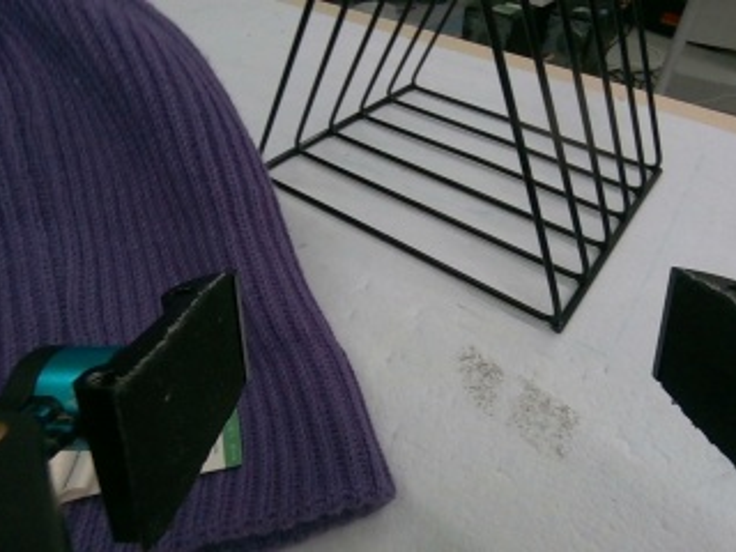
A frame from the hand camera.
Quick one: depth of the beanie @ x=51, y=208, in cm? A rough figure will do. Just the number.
21
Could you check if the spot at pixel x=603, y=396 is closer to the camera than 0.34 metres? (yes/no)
Yes.
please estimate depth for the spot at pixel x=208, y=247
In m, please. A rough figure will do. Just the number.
0.20
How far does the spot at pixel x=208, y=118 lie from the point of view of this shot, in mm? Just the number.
199
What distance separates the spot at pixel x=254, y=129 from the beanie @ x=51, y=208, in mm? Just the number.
156
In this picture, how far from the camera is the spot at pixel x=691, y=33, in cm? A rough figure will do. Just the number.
147
